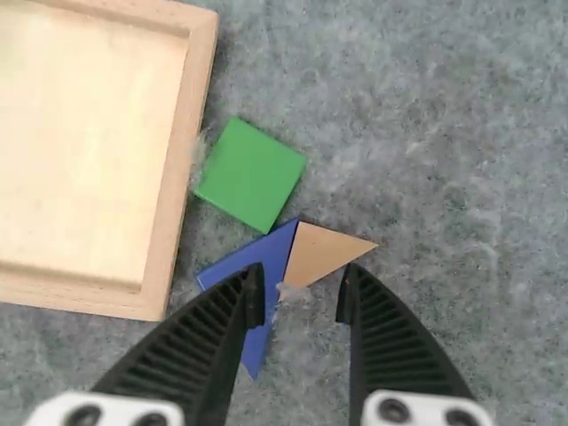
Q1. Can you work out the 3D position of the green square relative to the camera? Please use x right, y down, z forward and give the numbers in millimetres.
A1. (-17, -17, 163)

